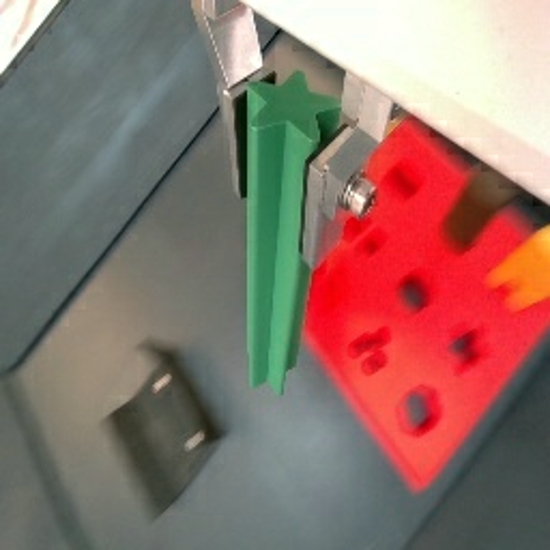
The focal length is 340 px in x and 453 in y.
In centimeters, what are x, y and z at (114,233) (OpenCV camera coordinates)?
(-24.0, -4.9, 52.1)

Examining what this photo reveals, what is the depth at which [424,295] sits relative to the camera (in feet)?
1.282

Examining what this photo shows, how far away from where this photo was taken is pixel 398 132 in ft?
1.343

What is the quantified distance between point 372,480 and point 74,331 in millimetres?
455

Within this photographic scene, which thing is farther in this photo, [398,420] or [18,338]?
[18,338]

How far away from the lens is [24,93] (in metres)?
0.451

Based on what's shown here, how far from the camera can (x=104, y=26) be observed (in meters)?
0.462

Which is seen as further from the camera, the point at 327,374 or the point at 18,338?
the point at 18,338

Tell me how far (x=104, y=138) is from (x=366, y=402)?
1.474ft

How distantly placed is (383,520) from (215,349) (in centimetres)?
25.7

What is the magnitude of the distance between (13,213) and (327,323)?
45.6 centimetres

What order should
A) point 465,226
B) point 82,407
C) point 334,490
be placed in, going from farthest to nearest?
1. point 82,407
2. point 334,490
3. point 465,226

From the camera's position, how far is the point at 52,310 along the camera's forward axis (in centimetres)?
51.8

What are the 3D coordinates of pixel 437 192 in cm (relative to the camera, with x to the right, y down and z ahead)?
(19.5, -7.2, 38.6)

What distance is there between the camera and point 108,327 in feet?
1.650

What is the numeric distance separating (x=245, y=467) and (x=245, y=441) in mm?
23

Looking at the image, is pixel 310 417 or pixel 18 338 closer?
pixel 310 417

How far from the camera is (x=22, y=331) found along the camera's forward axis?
51.2 centimetres

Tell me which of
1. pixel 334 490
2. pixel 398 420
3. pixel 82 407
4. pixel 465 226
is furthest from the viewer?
pixel 82 407

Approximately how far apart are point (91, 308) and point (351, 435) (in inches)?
15.93

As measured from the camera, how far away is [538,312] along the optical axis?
1.117ft

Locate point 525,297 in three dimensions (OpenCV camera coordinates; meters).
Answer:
(0.254, 0.017, 0.329)

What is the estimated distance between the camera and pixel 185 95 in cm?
51.1
